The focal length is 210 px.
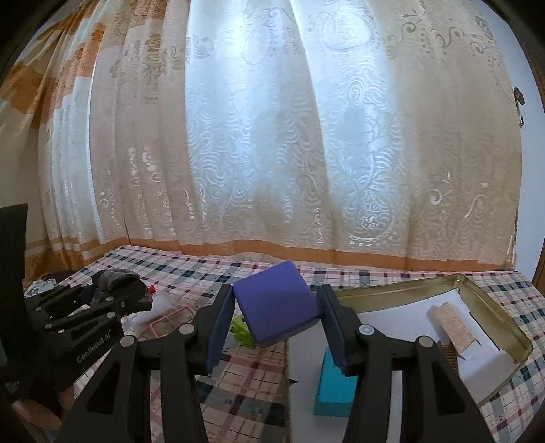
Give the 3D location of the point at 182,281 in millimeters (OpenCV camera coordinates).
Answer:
(-177, 90, 370)

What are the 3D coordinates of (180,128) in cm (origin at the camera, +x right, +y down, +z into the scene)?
(-19.6, -22.0, 36.0)

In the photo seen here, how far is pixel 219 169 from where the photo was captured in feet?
1.297

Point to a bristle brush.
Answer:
(453,324)

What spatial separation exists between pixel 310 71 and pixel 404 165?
0.225 meters

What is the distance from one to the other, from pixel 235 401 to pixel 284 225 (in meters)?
0.314

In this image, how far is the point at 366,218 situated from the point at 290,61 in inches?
12.32

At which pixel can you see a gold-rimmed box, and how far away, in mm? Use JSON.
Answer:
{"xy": [402, 290], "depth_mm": 248}

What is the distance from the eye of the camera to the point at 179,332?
0.070 metres

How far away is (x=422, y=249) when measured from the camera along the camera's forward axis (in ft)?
1.100

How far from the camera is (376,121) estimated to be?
0.892ft

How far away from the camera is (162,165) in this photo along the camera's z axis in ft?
1.343

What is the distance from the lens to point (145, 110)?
1.219 ft

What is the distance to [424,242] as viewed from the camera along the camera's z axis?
12.98 inches

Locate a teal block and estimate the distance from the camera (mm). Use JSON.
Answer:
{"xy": [336, 388], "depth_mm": 128}

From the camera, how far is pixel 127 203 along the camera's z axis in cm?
49.2

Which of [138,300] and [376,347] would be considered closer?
[376,347]

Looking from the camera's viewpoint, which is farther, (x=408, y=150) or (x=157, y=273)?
(x=157, y=273)

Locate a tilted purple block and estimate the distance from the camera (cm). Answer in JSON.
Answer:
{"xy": [279, 314], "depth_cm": 10.0}

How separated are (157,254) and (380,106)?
59.0cm

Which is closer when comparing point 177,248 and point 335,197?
point 335,197
